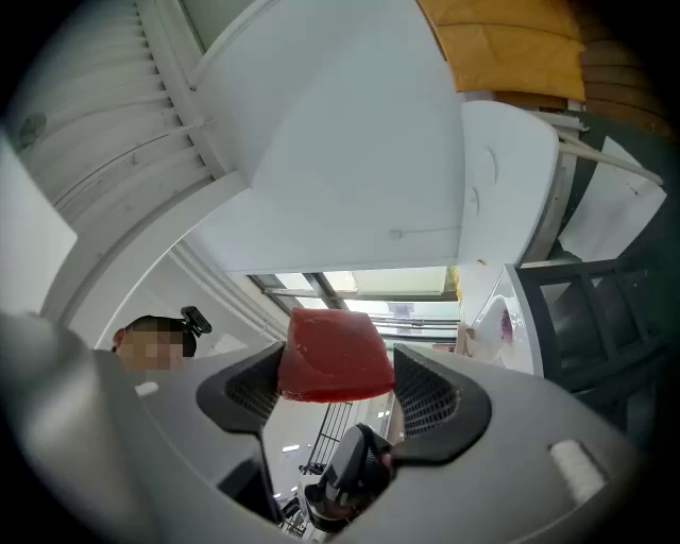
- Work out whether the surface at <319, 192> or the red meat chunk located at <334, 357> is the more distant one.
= surface at <319, 192>
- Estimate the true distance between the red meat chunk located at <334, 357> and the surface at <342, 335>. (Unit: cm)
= 1.5
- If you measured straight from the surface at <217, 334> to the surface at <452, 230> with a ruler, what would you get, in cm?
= 475.0
